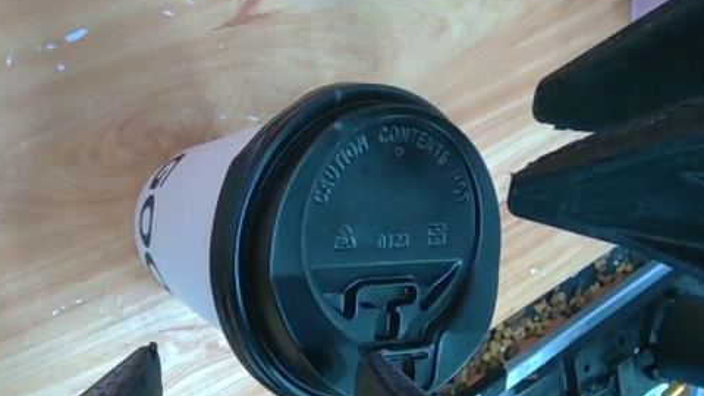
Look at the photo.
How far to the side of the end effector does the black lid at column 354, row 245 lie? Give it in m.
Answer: 0.024m right.
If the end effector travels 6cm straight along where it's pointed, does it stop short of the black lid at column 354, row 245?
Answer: No.
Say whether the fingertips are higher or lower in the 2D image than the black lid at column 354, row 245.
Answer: Lower.
